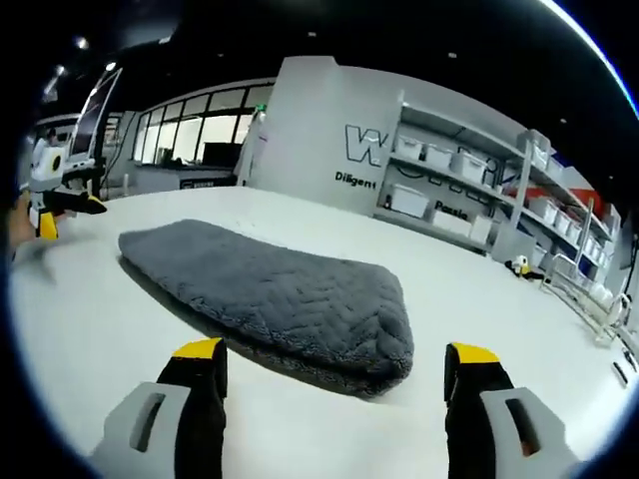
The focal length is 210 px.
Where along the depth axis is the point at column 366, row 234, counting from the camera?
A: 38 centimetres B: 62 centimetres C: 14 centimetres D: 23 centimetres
B
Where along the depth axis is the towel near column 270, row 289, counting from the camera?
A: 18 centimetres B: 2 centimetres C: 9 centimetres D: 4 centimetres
A
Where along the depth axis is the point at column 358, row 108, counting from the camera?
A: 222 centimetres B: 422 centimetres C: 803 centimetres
A
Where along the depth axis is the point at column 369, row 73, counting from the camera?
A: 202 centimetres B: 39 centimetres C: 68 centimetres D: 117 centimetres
A
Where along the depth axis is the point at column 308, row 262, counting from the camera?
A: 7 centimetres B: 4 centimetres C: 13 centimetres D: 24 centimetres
D
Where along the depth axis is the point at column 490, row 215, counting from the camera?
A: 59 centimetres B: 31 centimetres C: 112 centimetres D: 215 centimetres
D
